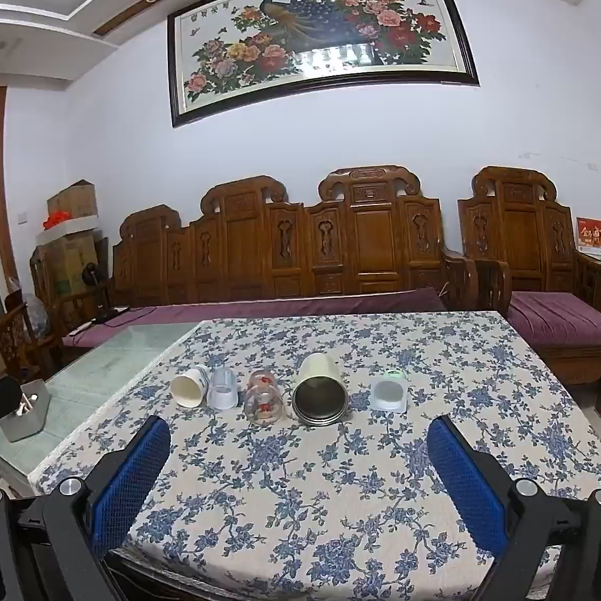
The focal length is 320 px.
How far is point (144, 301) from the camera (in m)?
1.95
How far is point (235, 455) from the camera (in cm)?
46.2
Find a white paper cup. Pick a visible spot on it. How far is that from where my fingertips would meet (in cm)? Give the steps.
Where the fingertips would meet: pixel (301, 419), depth ≈ 12.9 cm
White paper cup: pixel (189, 387), depth ≈ 59.1 cm
Forward = object depth - fingertip depth = 59.1 - 12.9 = 46.2 cm
Right of the fingertips ≈ -21.3 cm
Down from the fingertips ≈ 7.3 cm
Distance = √(forward² + right² + down²) = √(46.2² + (-21.3)² + 7.3²) = 51.4 cm
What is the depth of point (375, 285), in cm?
155.1
